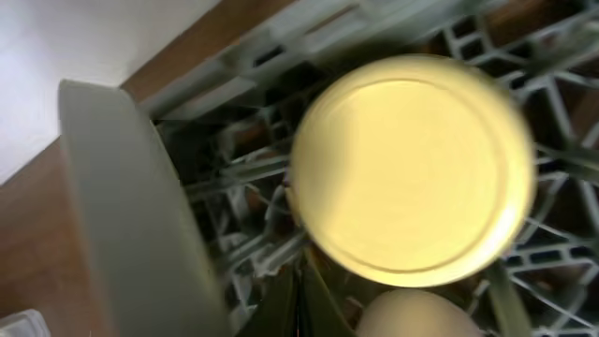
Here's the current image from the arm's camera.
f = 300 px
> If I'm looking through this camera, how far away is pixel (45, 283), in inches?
18.6 in.
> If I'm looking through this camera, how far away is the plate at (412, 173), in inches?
4.8 in.
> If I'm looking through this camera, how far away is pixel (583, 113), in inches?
6.2 in.
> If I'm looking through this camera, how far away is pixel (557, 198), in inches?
6.6 in.
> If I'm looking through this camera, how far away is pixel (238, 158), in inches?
10.0 in.
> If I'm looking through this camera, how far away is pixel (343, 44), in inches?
6.5 in.
